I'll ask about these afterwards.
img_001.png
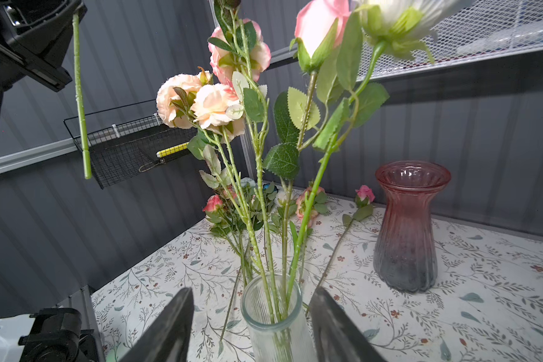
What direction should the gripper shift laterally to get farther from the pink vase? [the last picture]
Left.
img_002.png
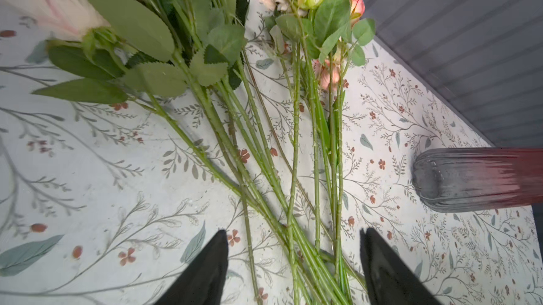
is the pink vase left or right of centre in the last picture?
Right.
